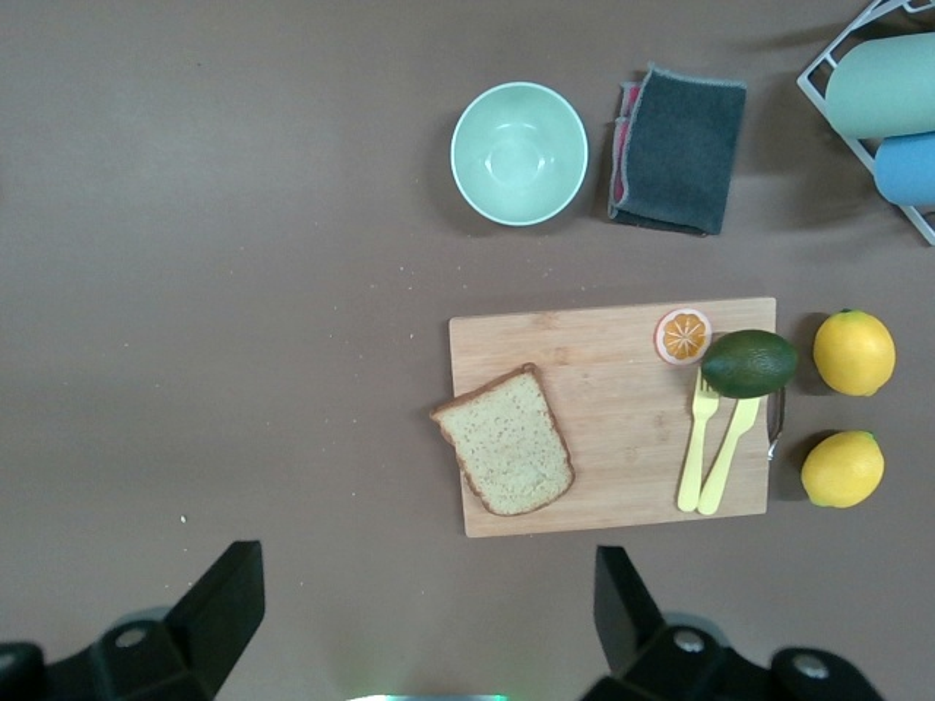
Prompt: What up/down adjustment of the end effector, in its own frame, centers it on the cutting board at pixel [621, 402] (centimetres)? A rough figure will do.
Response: Go 4 centimetres down.

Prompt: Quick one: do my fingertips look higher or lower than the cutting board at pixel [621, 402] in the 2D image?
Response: In the 2D image, the fingertips appear lower than the cutting board at pixel [621, 402].

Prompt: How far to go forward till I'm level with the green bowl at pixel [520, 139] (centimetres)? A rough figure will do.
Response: That'd be 39 centimetres.

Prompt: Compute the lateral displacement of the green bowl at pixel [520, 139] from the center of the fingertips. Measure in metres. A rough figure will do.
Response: Probably 0.06 metres to the right.

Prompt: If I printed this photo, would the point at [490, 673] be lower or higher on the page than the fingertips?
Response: The point at [490, 673] is lower in the photo.

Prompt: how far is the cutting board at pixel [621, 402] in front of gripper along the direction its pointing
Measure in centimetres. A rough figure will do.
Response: 41 centimetres or so.

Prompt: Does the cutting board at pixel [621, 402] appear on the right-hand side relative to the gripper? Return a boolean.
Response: True

